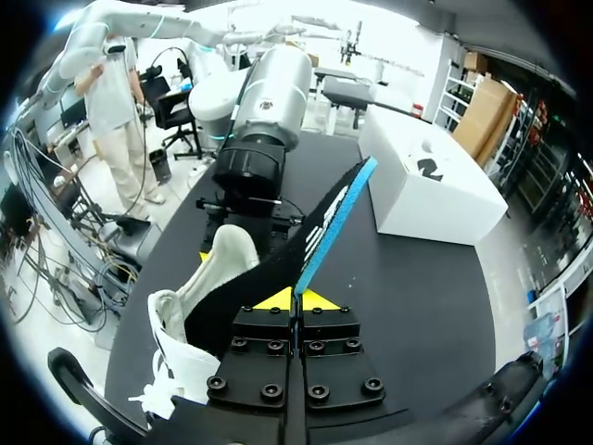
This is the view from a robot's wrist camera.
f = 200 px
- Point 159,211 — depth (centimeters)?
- 129 cm
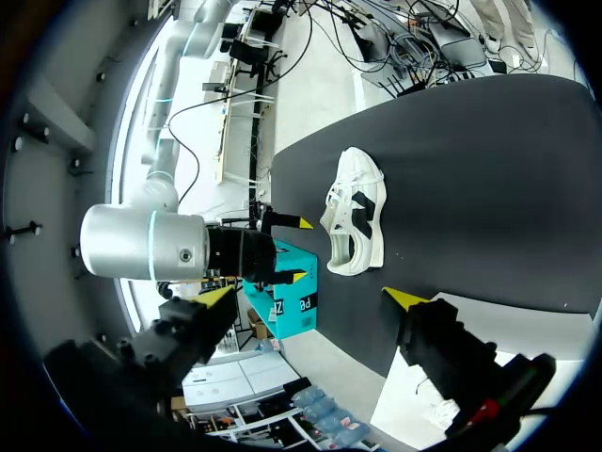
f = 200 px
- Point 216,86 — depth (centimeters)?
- 242 cm
